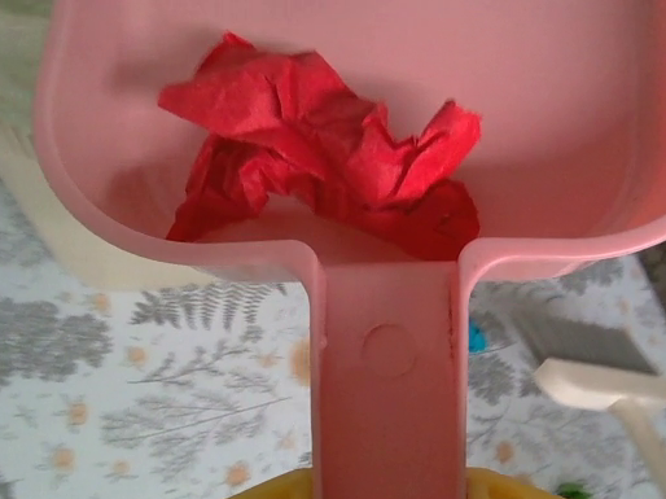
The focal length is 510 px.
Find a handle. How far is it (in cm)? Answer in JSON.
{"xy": [389, 389], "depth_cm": 8.3}
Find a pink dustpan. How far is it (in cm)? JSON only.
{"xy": [613, 101], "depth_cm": 11.9}
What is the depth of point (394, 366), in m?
0.08
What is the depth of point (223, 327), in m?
0.47
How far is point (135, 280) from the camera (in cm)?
42.9
